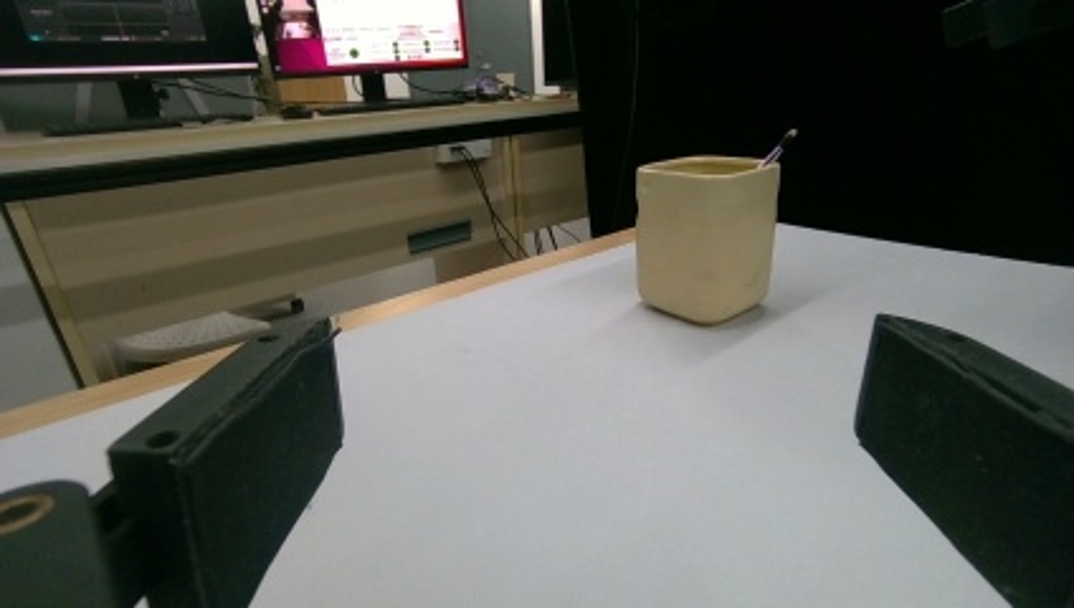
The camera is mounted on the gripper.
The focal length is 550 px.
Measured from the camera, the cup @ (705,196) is 36.5 cm away.
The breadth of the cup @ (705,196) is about 9.8 cm.
